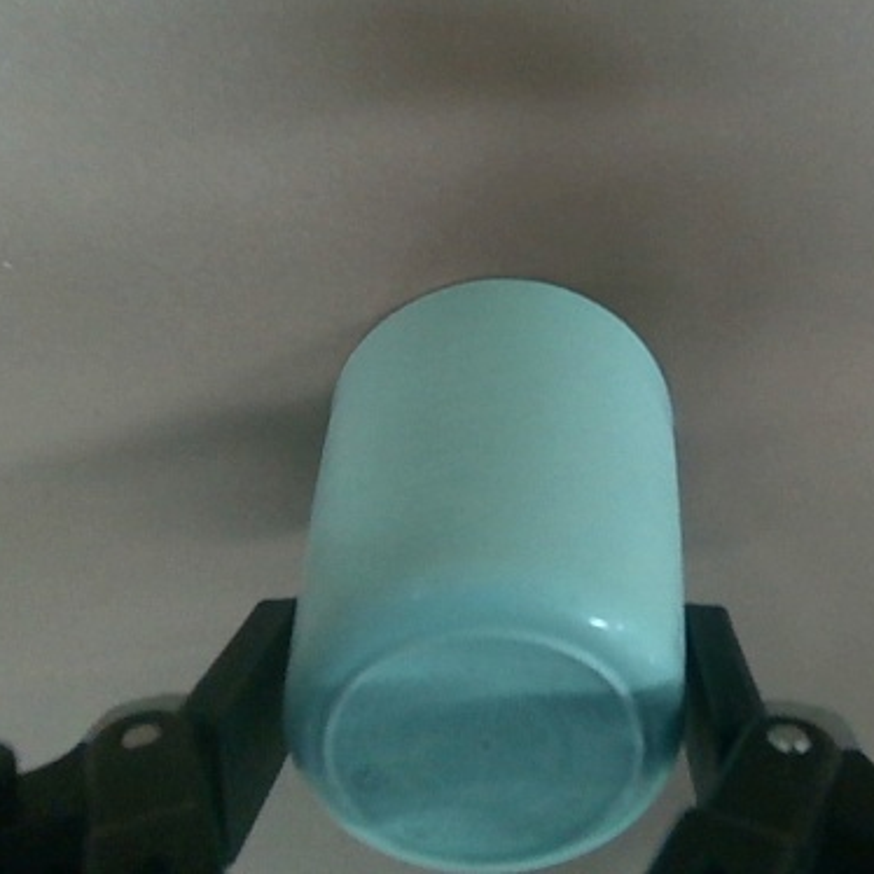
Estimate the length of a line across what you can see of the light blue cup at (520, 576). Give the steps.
True size ≈ 5.8 cm
Edges: (304, 576), (681, 576)
Size in the image = 681 - 304 = 377 px
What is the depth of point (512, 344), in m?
0.167
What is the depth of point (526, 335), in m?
0.170
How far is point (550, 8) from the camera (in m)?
0.164
